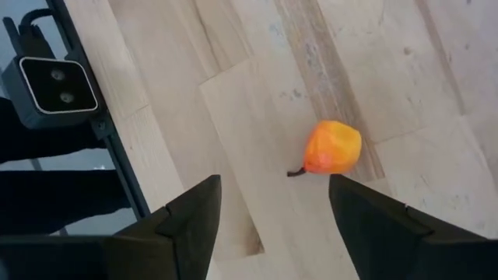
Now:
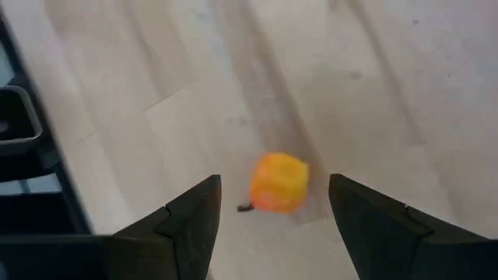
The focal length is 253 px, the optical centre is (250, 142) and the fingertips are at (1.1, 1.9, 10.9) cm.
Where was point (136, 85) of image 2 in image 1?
[191, 61]
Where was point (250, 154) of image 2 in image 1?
[303, 123]
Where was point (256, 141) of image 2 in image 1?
[308, 111]
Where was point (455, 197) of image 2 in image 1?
[494, 165]
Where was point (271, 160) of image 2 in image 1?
[324, 128]
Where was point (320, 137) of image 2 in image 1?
[371, 107]
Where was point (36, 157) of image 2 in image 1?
[92, 128]
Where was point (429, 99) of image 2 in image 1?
[477, 73]
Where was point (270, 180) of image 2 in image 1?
[321, 147]
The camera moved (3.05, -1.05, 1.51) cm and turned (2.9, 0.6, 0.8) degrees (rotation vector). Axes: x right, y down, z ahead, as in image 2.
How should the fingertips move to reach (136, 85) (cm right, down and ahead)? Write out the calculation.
In image 1: (191, 61)
Lens distortion: small
With the camera's turn undone = (191, 61) rotated by (-2.9, -0.6, -0.8) degrees = (188, 76)
Disparity in x = 188 − 136 = 52 px
Pixels from centre = 188 − 250 = -62 px
Depth = (focal length × move right − pixels from centre × move ahead) ÷ disparity = (253 × 3.05 − (-62) × 1.51) ÷ 52 = (771.65 − (-93.62)) ÷ 52 = 865.27 ÷ 52 = 16.6 cm
Right of the camera = (x − centre x) × depth ÷ focal length = (136 − 250) × 16.6 ÷ 253 = -7.5 cm
Down from the camera = (y − centre y) × depth ÷ focal length = (85 − 142) × 16.6 ÷ 253 = -3.7 cm
Offset = (right, down, depth) − fingertips = (-7.5, -3.7, 16.6) − (1.1, 1.9, 10.9) = (-8.6, -5.6, 5.7) cm
Between the fingers? no
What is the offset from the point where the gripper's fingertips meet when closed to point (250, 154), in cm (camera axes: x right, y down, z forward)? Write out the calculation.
In image 1: (303, 123)
Lens distortion: small
With the camera's turn undone = (303, 123) rotated by (-2.9, -0.6, -0.8) degrees = (300, 135)
Disparity in x = 300 − 250 = 50 px
Pixels from centre = 300 − 250 = 50 px
Depth = (focal length × move right − pixels from centre × move ahead) ÷ disparity = (253 × 3.05 − 50 × 1.51) ÷ 50 = (771.65 − 75.5) ÷ 50 = 696.15 ÷ 50 = 13.9 cm
Right of the camera = (x − centre x) × depth ÷ focal length = (250 − 250) × 13.9 ÷ 253 = 0.0 cm
Down from the camera = (y − centre y) × depth ÷ focal length = (154 − 142) × 13.9 ÷ 253 = 0.7 cm
Offset = (right, down, depth) − fingertips = (0.0, 0.7, 13.9) − (1.1, 1.9, 10.9) = (-1.1, -1.2, 3.0) cm
Between the fingers? no
